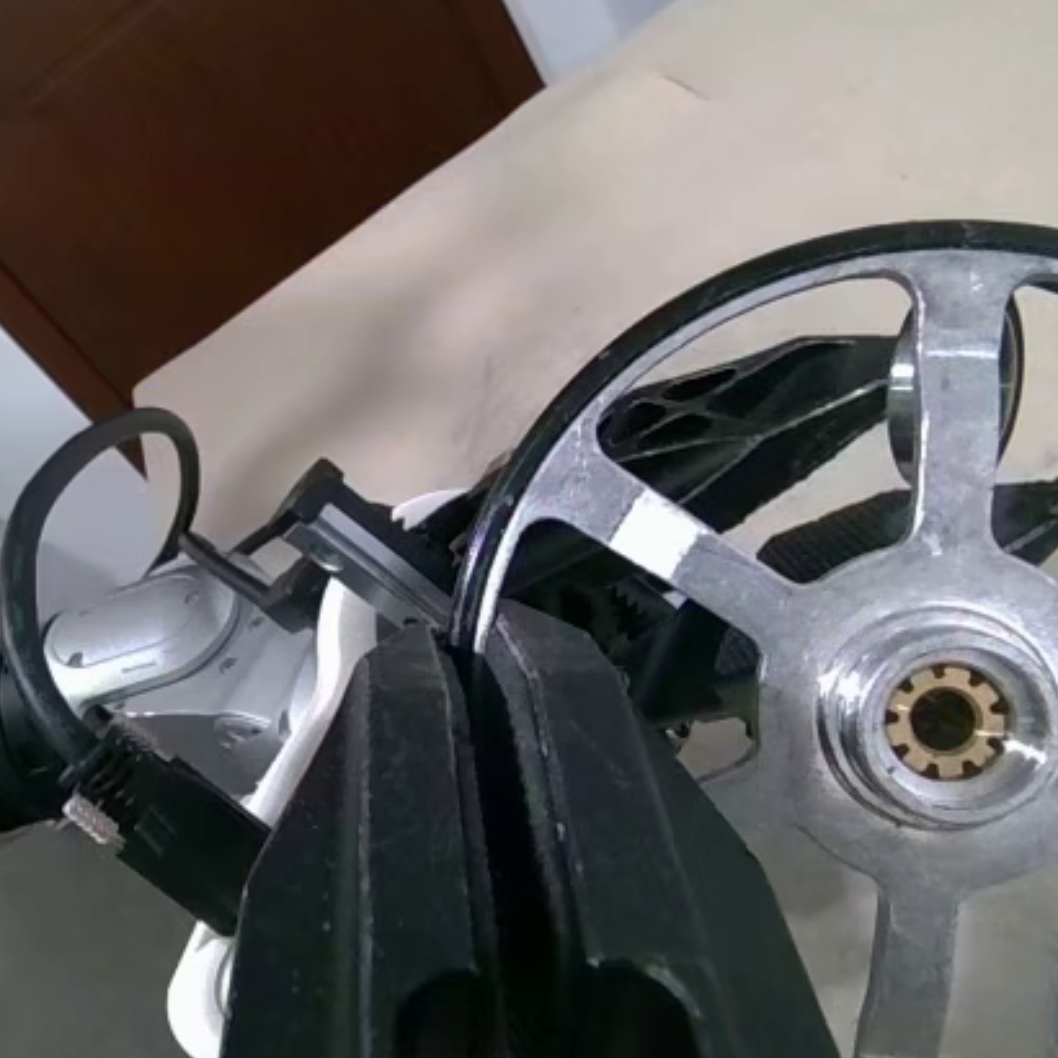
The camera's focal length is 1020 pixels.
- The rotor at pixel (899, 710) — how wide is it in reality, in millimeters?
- ~12mm.
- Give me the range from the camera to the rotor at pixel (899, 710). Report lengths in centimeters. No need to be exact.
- ~10cm.
